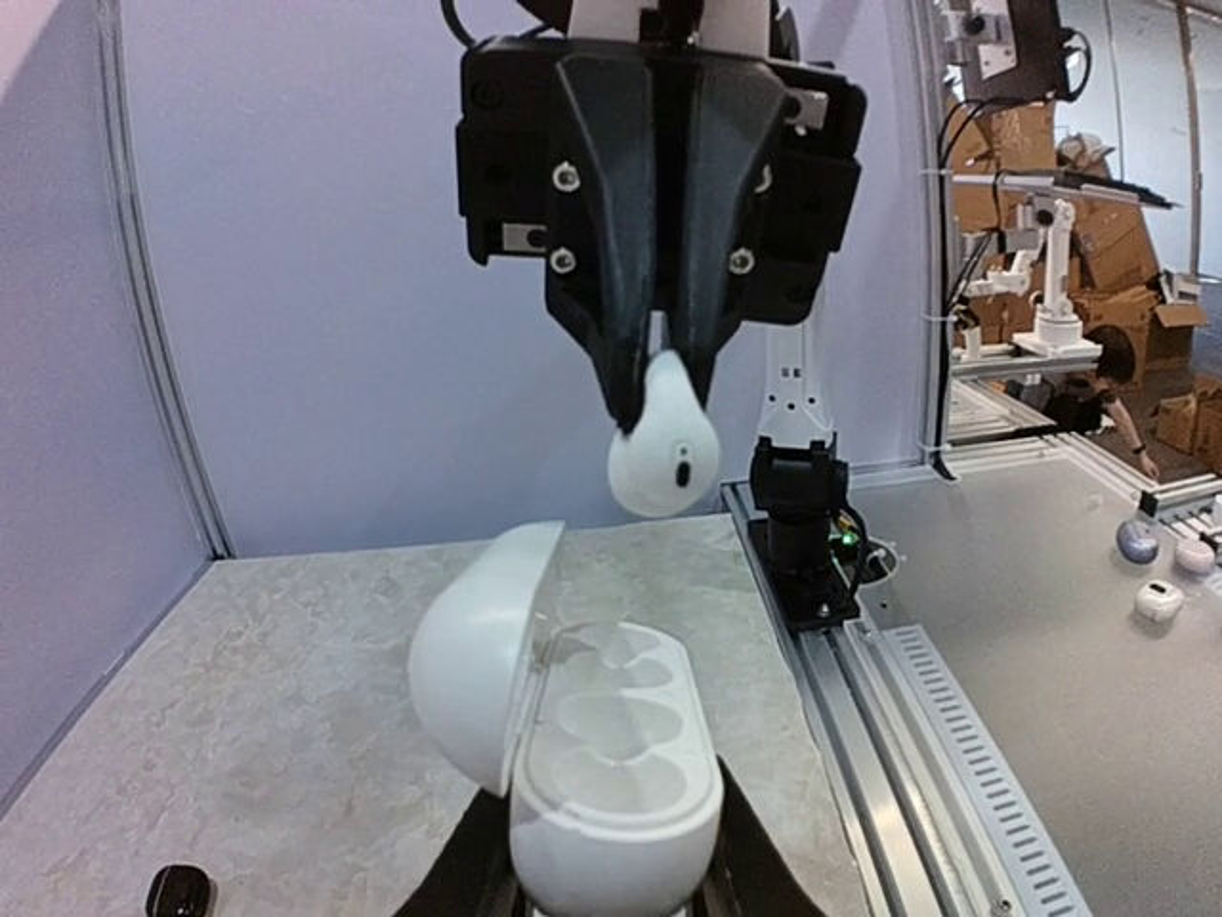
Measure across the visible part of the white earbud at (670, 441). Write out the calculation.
True span ≈ 1.2 cm
Opposite edges: (637, 425), (718, 464)
Apparent span = sqrt((718 - 637)^2 + (464 - 425)^2) = 90 px
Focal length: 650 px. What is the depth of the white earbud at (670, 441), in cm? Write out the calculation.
Distance from the camera = focal length * true span / apparent span = 650 * 1.2 / 90 = 8.7 cm
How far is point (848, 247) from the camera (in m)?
0.72
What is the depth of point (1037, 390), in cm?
113.0
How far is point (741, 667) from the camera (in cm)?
50.9
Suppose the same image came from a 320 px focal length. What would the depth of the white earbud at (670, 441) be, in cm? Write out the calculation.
Distance from the camera = focal length * true span / apparent span = 320 * 1.2 / 90 = 4.3 cm
